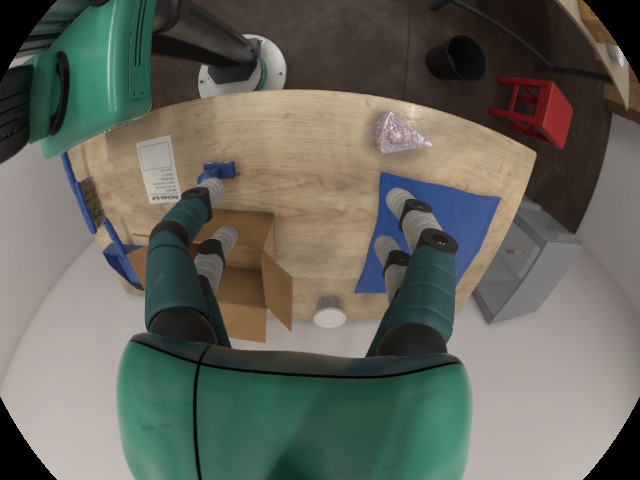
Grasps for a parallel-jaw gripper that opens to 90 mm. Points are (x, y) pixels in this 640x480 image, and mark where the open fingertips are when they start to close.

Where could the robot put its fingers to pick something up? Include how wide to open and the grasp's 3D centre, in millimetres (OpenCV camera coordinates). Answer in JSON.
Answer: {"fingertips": [[386, 159], [412, 121]], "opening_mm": 77, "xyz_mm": [127, -160, 302]}

